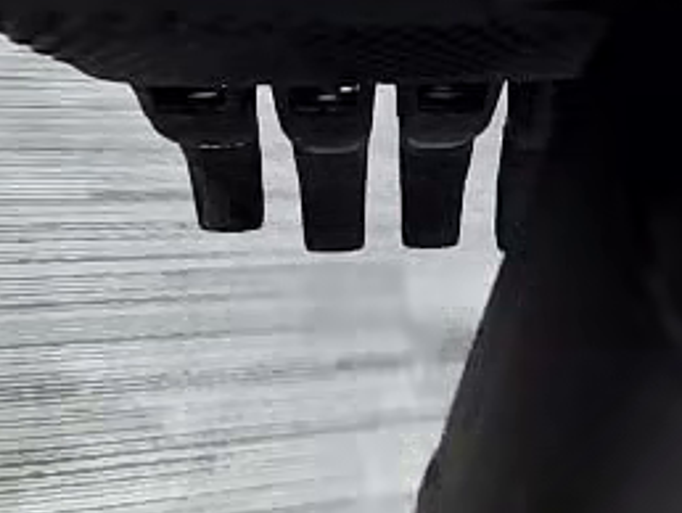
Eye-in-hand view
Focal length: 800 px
**Question:** Give the depth of the surface at [469, 117] relative to the camera. Tell me briefly.
**Answer:** The surface at [469, 117] is at a depth of 12.2 centimetres.

**Question:** Give the depth of the surface at [46, 11] relative to the camera. Tell me briefly.
**Answer:** The surface at [46, 11] is at a depth of 7.1 centimetres.

**Question:** Give the depth of the surface at [186, 495] relative to the camera. Tell me briefly.
**Answer:** The surface at [186, 495] is at a depth of 64.3 centimetres.

**Question:** Give the depth of the surface at [379, 308] relative to the camera. Tell me briefly.
**Answer:** The surface at [379, 308] is at a depth of 71.5 centimetres.

